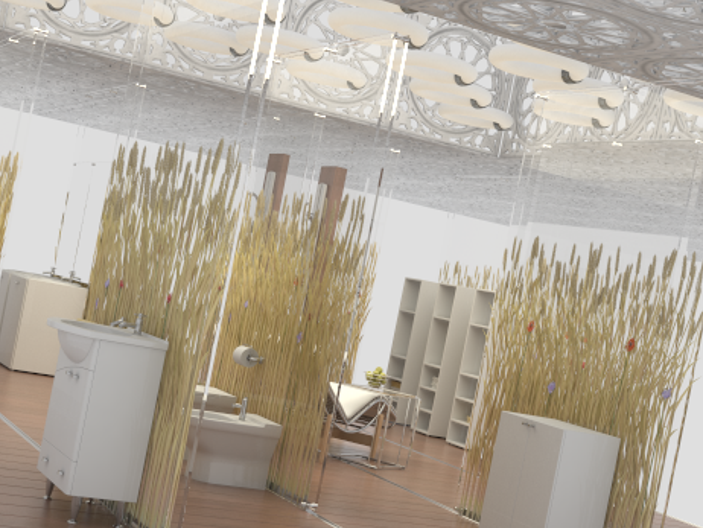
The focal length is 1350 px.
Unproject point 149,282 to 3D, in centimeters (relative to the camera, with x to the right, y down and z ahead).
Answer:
(-92, 8, 616)

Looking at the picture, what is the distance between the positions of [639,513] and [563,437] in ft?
1.73

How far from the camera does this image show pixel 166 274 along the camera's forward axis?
5967 millimetres

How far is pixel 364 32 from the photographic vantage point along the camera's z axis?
9743mm

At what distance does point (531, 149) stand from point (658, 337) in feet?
5.87

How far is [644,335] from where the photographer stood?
22.6ft

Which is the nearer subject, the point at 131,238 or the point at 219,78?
the point at 219,78

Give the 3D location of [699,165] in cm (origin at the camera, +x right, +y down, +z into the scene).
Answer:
(174, -49, 677)

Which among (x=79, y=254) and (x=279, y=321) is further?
(x=79, y=254)

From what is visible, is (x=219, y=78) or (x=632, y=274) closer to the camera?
(x=219, y=78)

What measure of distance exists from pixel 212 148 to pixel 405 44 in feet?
6.25

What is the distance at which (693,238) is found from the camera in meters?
6.70

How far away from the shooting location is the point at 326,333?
7.32 metres

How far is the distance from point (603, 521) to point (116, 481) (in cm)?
259

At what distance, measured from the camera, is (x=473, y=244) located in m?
13.4

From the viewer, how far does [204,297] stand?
18.0 ft

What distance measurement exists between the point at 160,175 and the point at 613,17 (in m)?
2.39

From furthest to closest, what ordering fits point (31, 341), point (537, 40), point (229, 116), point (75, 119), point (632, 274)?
point (75, 119), point (31, 341), point (537, 40), point (632, 274), point (229, 116)

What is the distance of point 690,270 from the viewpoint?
6.67 meters

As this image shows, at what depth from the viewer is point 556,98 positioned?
804 cm

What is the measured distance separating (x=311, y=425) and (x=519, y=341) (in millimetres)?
1414

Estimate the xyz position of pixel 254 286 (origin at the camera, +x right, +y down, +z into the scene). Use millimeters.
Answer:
(-599, 142, 8352)

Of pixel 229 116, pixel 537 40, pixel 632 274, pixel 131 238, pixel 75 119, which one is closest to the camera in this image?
pixel 229 116
